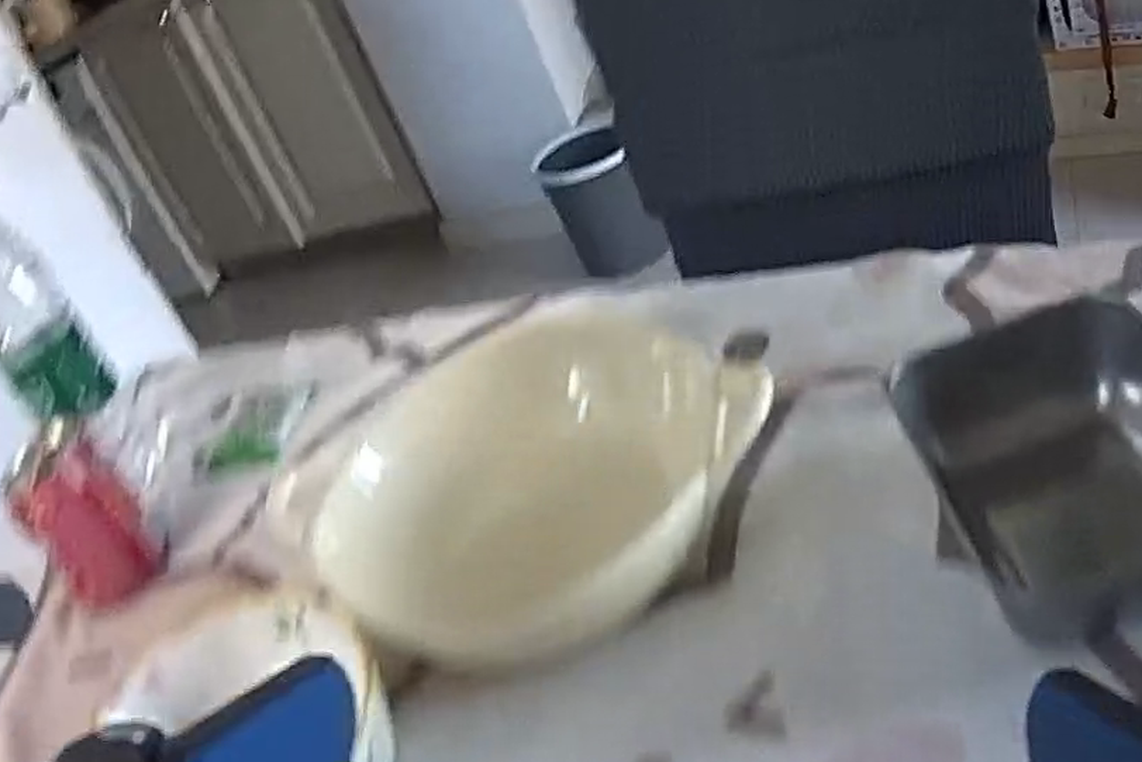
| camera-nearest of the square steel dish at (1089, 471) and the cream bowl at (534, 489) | the square steel dish |
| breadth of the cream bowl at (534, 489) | 18 centimeters |
